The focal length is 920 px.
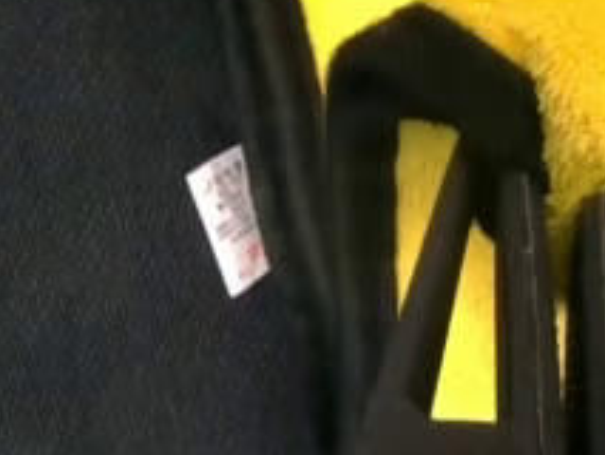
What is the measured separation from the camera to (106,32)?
172mm

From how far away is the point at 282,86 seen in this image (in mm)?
168

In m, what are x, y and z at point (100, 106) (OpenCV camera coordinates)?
(-0.036, -0.022, 0.174)

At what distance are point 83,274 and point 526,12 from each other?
0.326ft

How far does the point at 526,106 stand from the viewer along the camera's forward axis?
108 millimetres

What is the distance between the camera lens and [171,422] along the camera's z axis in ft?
0.597

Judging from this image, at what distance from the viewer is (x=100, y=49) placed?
173mm

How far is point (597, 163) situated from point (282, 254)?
0.080 m

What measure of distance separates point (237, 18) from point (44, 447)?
0.088 meters

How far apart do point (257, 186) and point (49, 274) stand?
41mm

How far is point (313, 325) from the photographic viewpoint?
0.576ft

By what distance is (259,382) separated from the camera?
0.182 m

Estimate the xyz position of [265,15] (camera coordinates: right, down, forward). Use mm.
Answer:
(-6, -38, 167)

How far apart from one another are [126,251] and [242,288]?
22 mm

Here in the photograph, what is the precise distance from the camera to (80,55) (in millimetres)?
173

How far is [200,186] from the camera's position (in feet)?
0.577

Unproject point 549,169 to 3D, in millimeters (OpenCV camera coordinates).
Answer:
(30, -7, 107)

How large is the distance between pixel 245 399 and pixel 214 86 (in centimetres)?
6.0
